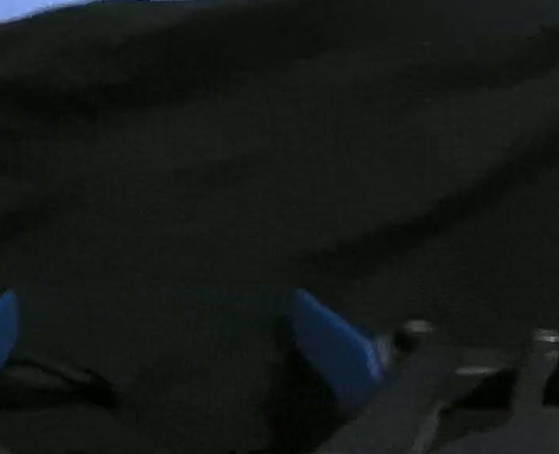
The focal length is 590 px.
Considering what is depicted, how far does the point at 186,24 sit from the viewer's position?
0.755ft

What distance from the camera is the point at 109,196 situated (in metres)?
0.20

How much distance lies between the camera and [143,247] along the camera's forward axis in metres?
0.20

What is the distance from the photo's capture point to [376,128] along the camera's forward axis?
0.24 metres

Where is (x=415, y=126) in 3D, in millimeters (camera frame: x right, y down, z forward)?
(58, -41, 241)

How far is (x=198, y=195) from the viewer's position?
8.19 inches

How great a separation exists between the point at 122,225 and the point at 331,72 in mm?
111

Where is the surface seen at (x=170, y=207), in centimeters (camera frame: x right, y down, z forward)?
(-3.8, -0.7, 20.3)

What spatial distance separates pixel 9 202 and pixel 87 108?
49mm

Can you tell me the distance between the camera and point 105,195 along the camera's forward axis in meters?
0.20

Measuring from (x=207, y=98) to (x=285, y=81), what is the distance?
1.35 inches

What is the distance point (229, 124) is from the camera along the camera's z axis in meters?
0.22

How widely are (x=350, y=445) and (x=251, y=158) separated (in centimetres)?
15.7

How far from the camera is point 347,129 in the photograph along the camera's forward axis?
23.4 cm

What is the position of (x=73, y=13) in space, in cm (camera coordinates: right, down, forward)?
(-8.3, -8.8, 22.1)

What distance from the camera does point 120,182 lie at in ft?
0.66
